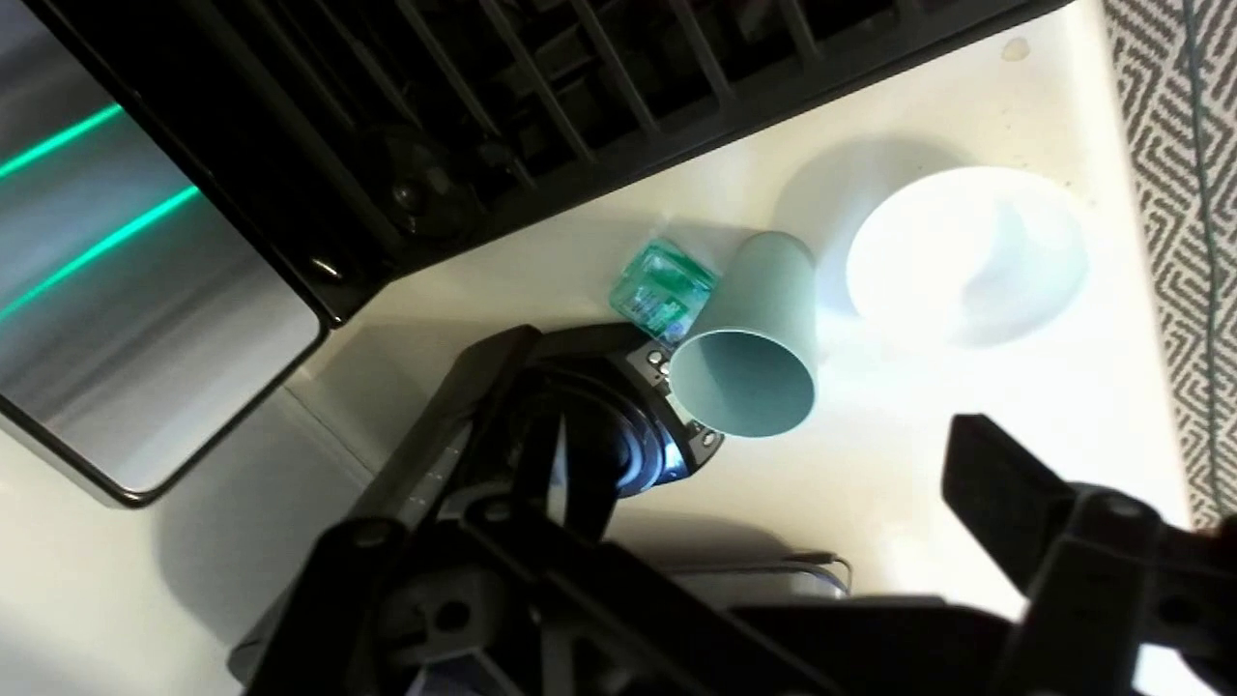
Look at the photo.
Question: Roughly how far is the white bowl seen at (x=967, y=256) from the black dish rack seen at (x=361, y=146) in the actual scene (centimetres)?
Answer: 42.2

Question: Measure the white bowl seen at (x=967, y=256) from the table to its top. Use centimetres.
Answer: 3.0

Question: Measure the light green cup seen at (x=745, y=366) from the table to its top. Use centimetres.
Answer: 13.0

